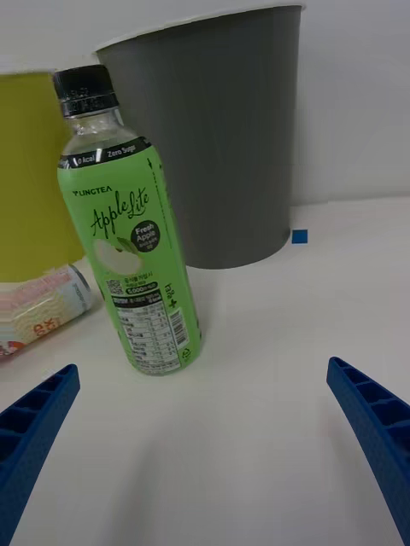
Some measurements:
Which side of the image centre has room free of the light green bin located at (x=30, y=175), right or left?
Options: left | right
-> right
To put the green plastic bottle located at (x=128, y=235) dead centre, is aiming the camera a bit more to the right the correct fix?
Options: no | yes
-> no
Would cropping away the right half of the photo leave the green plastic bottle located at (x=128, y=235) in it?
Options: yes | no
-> yes
